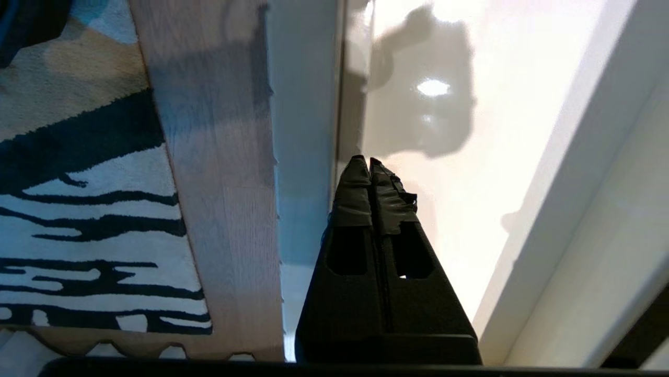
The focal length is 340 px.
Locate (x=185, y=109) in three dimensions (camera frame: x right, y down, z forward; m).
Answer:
(-0.238, -0.127, 0.531)

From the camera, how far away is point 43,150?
1.868 feet

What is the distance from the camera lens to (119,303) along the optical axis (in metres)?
0.771

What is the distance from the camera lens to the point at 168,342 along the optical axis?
844mm

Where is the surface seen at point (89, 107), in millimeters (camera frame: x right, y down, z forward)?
(-391, -130, 530)

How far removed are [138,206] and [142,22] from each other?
325 mm

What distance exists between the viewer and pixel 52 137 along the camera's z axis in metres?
0.558

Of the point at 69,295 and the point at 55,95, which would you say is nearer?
the point at 55,95

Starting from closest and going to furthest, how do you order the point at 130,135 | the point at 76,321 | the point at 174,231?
the point at 130,135 < the point at 174,231 < the point at 76,321

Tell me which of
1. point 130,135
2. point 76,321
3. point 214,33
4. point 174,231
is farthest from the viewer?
point 76,321

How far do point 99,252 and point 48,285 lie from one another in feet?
0.604

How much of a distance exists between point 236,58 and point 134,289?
57.7 centimetres

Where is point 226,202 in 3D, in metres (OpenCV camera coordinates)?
(-0.204, 0.024, 0.623)

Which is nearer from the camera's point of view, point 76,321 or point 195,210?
point 195,210

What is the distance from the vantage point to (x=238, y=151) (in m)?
0.568

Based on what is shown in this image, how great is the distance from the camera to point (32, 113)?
0.537 meters

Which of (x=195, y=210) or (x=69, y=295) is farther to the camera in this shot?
(x=69, y=295)

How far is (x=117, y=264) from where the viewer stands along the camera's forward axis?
0.707 m

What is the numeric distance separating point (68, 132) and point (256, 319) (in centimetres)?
53.8

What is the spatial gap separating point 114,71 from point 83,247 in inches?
15.44

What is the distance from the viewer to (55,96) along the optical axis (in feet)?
1.712

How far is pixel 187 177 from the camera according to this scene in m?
0.597

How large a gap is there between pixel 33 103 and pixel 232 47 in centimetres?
34.0
